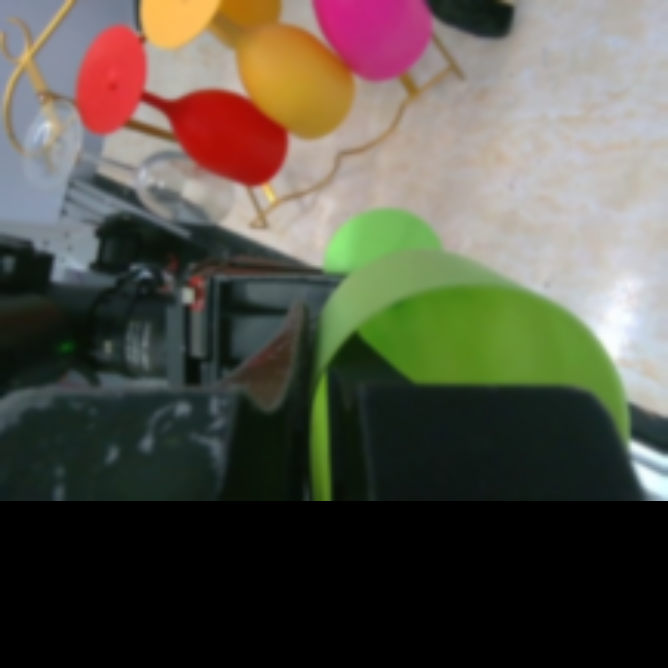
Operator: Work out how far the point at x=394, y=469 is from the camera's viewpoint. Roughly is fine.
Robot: About 3 centimeters.
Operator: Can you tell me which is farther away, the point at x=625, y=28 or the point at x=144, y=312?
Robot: The point at x=625, y=28 is further.
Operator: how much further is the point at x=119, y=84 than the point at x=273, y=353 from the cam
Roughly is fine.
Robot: About 18 centimeters further away.
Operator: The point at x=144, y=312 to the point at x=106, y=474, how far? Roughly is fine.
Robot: Approximately 24 centimeters.
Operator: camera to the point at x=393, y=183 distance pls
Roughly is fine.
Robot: Its depth is about 54 centimeters.
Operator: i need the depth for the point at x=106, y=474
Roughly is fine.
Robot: 3 centimeters or so.
